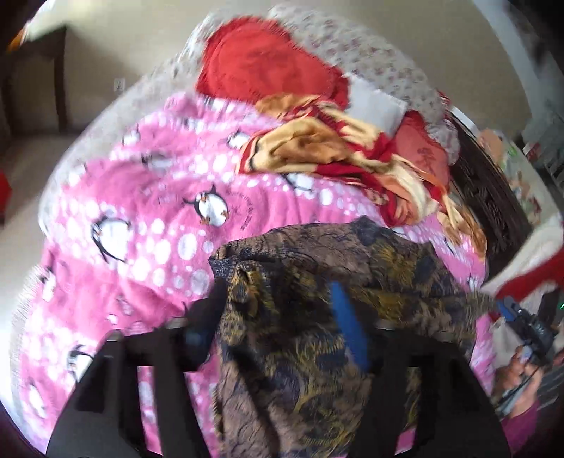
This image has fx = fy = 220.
Seen from the camera, the pink blanket seen at <140, 198> lies further off than the surface at <154, 320> by about 32 millimetres.
Seen from the camera, the surface at <212, 148> lies further off than the surface at <126, 382> by about 253 millimetres.
Seen from the camera, the surface at <355, 216> lies further off than the surface at <111, 171> by about 96 millimetres.
Seen from the camera, the surface at <398, 264> lies further off than the surface at <131, 246> by about 76 millimetres.
The 3D distance between the pink blanket seen at <140, 198> and the surface at <398, 264> comes to 319 millimetres.
